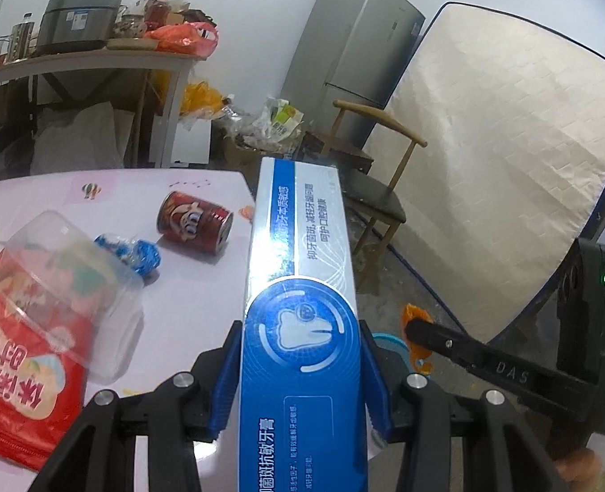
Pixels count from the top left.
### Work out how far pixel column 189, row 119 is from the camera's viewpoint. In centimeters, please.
143.9 centimeters

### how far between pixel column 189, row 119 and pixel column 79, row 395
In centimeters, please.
165.0 centimeters

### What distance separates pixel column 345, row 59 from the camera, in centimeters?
143.9 centimeters

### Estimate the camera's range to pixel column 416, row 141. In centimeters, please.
106.9 centimeters

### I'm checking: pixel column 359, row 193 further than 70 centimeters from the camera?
Yes

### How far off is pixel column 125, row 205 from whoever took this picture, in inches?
14.7 inches

